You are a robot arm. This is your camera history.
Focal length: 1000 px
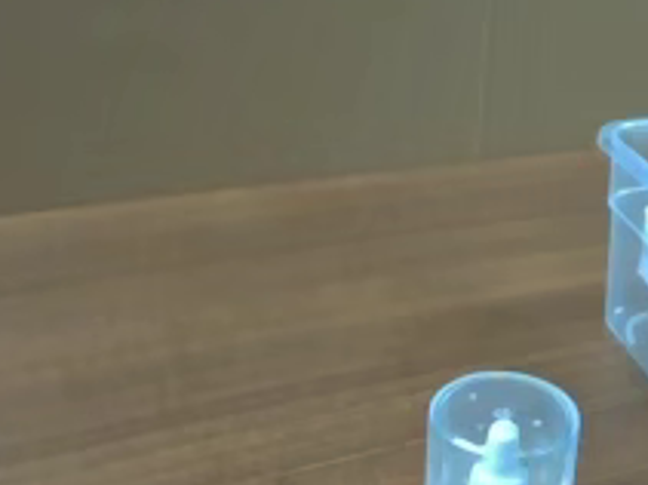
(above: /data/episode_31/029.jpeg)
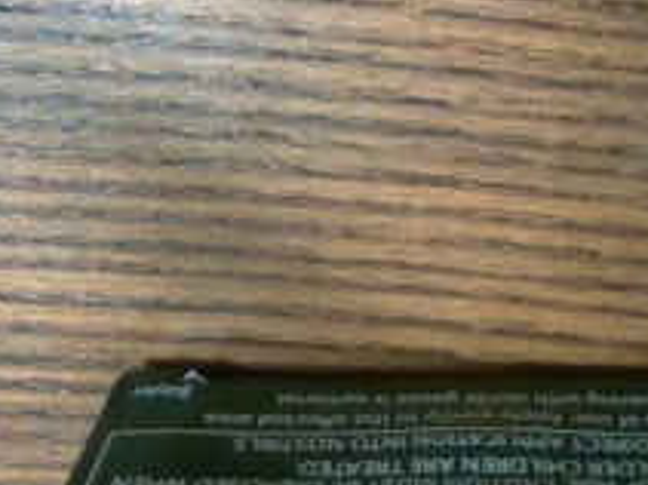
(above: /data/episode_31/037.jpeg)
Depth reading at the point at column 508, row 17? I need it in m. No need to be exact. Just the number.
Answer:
0.08
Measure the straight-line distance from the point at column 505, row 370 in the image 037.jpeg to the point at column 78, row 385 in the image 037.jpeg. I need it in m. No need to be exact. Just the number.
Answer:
0.04
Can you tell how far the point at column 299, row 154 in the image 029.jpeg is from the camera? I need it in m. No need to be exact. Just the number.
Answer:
0.63
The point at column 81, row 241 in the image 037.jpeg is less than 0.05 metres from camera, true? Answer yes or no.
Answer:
no
